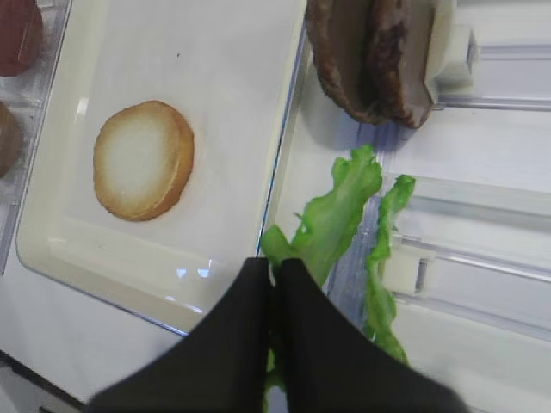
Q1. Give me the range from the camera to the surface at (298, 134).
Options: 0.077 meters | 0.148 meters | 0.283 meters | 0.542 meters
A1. 0.283 meters

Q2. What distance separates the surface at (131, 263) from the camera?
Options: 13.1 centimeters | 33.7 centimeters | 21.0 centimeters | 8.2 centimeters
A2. 33.7 centimeters

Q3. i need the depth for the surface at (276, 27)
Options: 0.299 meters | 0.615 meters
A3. 0.299 meters

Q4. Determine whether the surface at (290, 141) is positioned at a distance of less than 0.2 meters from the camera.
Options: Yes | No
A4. No

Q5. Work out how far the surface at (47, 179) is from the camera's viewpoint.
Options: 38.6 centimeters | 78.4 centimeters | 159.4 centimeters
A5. 38.6 centimeters

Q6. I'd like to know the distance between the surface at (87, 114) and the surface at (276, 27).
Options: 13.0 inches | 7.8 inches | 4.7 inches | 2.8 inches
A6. 7.8 inches

